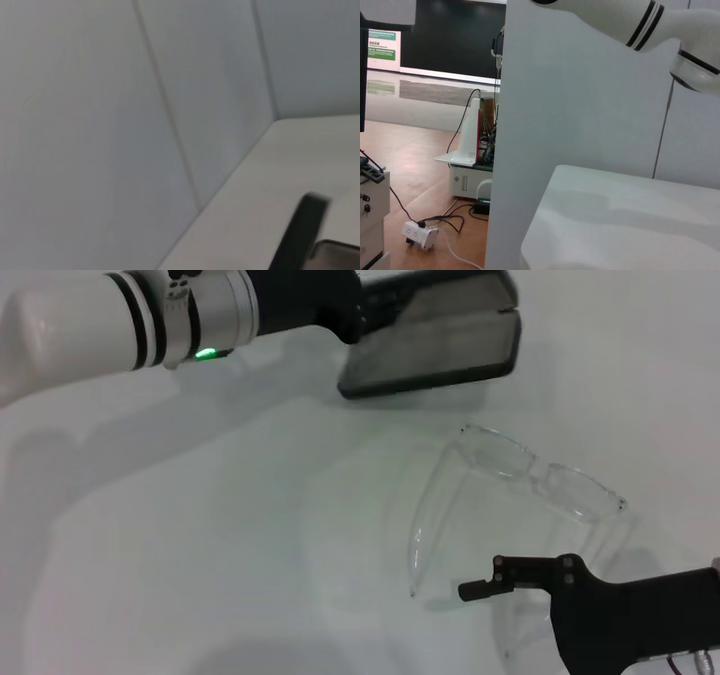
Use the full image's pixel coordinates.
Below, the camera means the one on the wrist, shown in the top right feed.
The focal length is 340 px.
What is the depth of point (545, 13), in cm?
72.6
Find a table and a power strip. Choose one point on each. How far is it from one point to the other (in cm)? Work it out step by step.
Table: at (613, 225), depth ≈ 50.1 cm
Power strip: at (419, 233), depth ≈ 155.3 cm
Gap in the image plane ≈ 73.2 cm
Depth gap = 155.3 − 50.1 = 105.2 cm
Straight-line distance = √(gap in the image plane² + depth gap²) = √(73.2² + 105.2²) = 128.2 cm
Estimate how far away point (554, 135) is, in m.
0.782
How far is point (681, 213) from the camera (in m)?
0.582
